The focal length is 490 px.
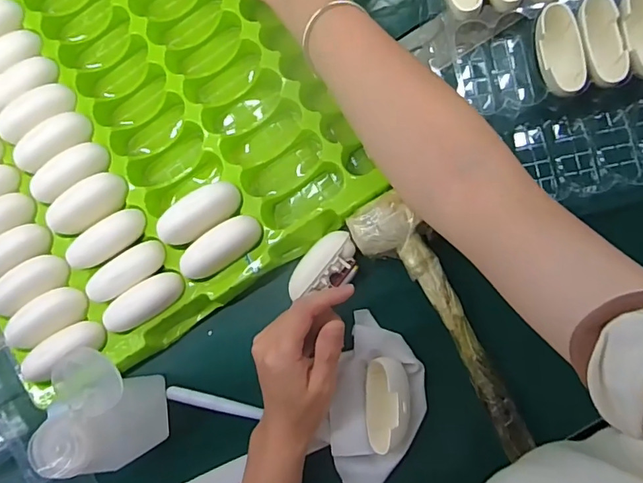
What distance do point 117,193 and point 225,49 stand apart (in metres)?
0.15

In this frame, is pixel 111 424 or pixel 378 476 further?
pixel 378 476

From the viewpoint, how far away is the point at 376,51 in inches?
13.71

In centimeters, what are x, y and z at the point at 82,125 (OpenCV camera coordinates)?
(-20.1, -9.8, 41.8)

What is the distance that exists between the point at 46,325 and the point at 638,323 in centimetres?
40.1

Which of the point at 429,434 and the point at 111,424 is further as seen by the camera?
the point at 429,434

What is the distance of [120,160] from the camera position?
410mm

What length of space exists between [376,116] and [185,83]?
17.0cm

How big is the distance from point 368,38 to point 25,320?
0.34 metres

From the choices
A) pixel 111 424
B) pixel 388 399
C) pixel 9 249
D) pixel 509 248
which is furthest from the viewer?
pixel 9 249

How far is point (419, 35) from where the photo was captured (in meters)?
0.40

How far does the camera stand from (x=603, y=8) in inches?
14.21

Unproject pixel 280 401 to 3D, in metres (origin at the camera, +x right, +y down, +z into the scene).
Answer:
(-0.028, 0.111, 0.340)

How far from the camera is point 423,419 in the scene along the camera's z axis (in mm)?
380

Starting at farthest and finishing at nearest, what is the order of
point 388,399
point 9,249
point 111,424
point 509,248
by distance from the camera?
1. point 9,249
2. point 388,399
3. point 111,424
4. point 509,248

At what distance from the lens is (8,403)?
42.2cm

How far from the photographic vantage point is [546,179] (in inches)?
15.02

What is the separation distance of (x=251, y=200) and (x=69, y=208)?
14.9 centimetres

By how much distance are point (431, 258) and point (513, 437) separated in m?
0.14

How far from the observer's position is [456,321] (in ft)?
1.20

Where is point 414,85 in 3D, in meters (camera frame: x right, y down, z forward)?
(0.064, -0.107, 0.333)

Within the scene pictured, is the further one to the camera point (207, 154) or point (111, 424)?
point (207, 154)

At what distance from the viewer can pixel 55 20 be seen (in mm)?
441
